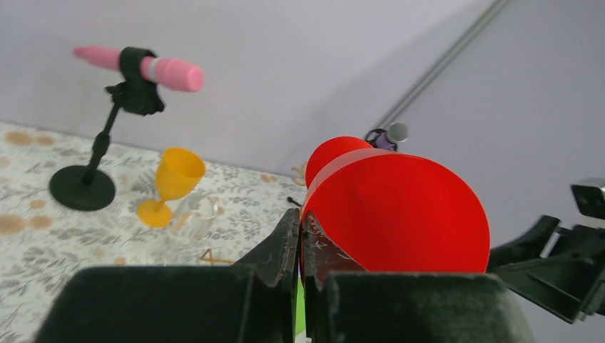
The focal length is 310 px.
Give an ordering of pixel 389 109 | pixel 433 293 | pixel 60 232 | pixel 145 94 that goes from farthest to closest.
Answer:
pixel 389 109 → pixel 60 232 → pixel 145 94 → pixel 433 293

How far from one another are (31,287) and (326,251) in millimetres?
570

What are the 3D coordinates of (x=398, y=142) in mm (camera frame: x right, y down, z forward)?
(237, -81, 769)

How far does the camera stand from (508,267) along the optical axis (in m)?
0.330

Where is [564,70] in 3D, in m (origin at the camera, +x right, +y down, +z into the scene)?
(0.644, -0.257, 0.749)

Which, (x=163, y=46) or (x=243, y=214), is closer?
(x=163, y=46)

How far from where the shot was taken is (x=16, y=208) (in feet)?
1.682

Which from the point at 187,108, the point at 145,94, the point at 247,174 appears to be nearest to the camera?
the point at 145,94

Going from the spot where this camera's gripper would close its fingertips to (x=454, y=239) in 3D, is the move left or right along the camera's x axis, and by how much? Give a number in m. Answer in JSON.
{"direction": "right", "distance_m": 0.075}

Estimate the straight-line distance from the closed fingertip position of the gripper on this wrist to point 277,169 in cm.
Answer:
92.4

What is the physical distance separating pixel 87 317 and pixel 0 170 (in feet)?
2.366

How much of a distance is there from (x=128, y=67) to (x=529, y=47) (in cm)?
95.1

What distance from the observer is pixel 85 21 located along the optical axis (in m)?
0.529

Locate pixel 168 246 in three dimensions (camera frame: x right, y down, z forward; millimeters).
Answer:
(-282, 149, 636)

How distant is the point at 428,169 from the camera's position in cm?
14.6

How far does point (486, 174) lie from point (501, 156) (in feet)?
0.191

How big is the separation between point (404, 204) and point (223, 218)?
691 mm

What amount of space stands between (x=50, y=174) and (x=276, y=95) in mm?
522

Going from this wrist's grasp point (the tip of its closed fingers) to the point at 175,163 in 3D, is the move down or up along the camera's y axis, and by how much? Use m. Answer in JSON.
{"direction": "up", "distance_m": 0.042}

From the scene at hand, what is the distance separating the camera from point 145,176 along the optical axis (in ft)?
2.372

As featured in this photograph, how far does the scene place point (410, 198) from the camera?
151 millimetres

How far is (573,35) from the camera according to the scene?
29.36 inches

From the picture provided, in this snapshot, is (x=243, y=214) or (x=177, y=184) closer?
(x=177, y=184)

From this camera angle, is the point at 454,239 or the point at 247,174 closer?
the point at 454,239

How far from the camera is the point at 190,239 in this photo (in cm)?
67.1

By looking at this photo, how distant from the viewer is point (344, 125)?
40.62 inches

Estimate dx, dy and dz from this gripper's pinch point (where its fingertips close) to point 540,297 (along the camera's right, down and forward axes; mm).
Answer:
(248, 109, 165)
